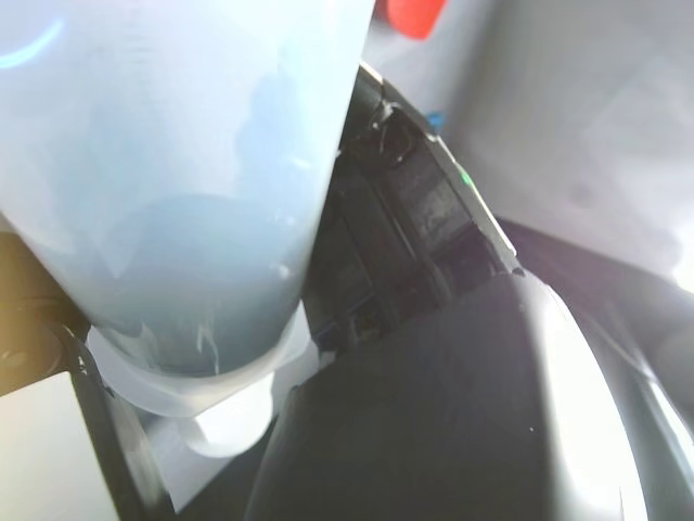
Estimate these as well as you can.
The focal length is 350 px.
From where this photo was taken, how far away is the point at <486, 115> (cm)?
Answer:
It's roughly 35.6 centimeters from the lens.
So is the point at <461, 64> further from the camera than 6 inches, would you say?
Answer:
yes
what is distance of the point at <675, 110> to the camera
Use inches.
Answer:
Roughly 11.0 inches from the viewpoint.
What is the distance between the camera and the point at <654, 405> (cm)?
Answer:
43.5 centimeters.
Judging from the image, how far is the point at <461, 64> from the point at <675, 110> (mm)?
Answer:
I'd say 179 millimeters.
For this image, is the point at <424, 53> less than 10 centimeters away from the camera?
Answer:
no
